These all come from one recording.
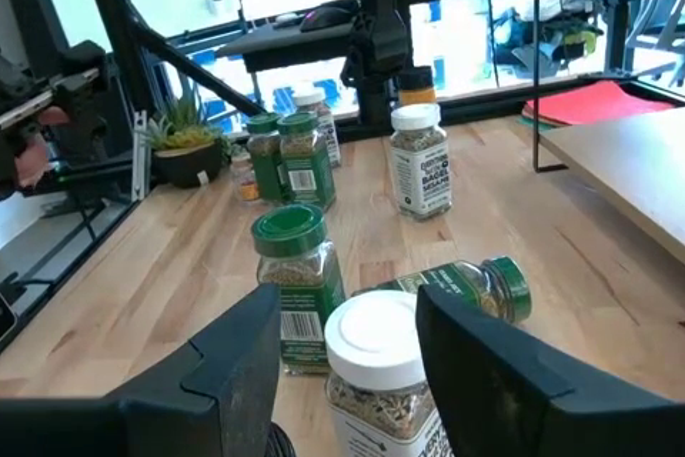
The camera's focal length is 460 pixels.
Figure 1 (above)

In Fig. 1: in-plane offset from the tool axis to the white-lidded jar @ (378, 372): 0.014 metres to the right and 0.049 metres down
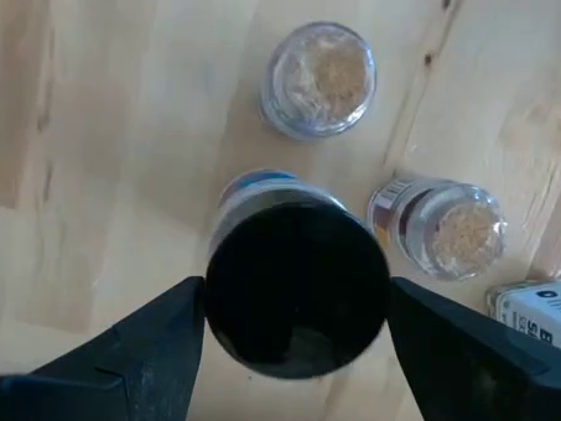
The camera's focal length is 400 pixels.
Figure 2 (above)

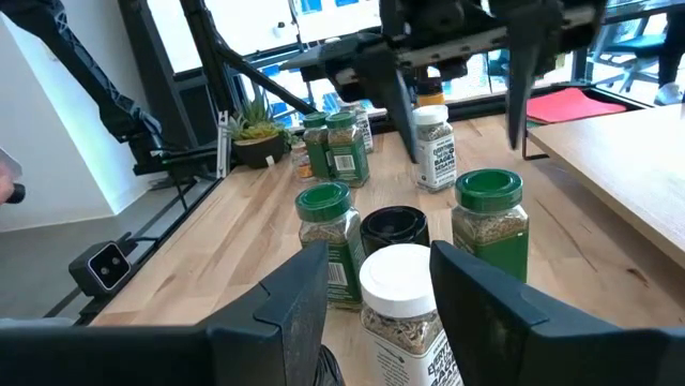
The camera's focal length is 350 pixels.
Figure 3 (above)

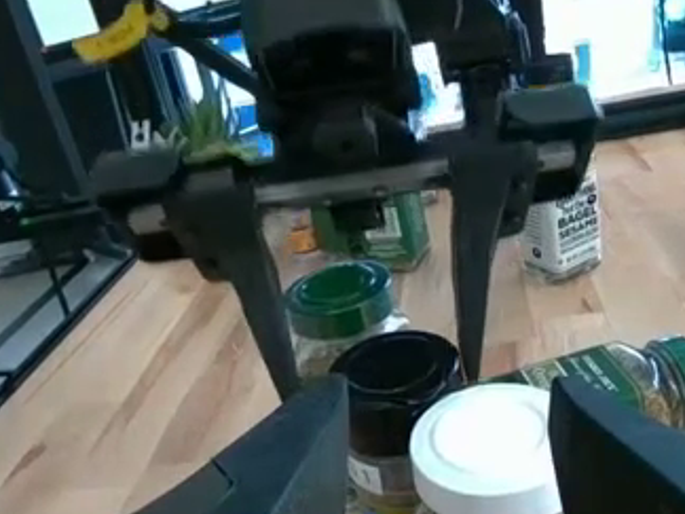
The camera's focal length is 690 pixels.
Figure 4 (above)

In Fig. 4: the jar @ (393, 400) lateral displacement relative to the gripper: 0.009 metres to the left
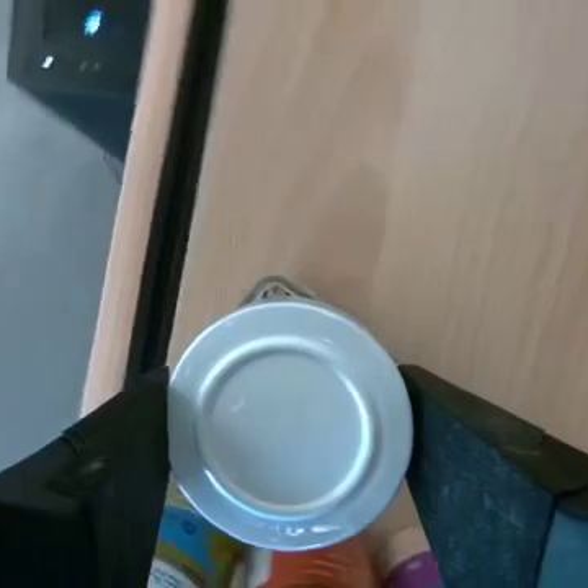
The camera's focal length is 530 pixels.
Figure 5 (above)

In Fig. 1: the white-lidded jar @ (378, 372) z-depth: 0.161 metres
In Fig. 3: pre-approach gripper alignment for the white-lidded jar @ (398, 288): 0.013 metres to the right and 0.046 metres down
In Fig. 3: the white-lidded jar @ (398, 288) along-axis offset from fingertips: 0.046 metres
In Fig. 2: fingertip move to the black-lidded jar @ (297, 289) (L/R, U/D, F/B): 0.001 metres to the left, 0.006 metres up and 0.008 metres back
